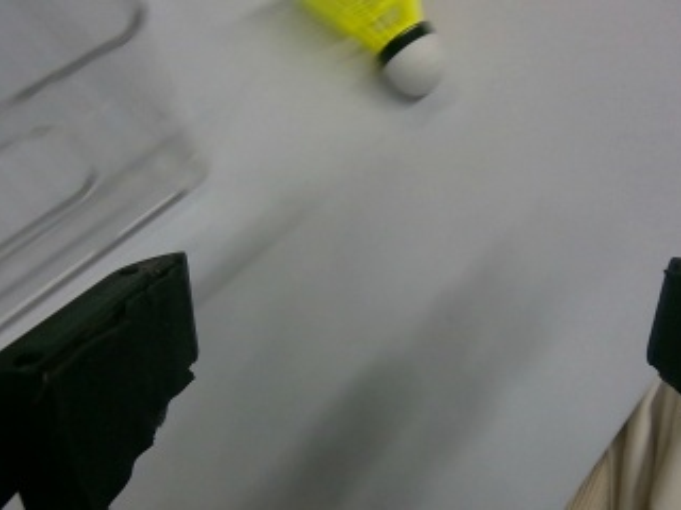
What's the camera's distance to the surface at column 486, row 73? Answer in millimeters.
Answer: The surface at column 486, row 73 sits about 217mm away.
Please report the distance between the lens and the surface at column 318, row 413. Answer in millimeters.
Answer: Maybe 165mm.
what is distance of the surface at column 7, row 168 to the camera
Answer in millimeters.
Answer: 190mm, roughly.
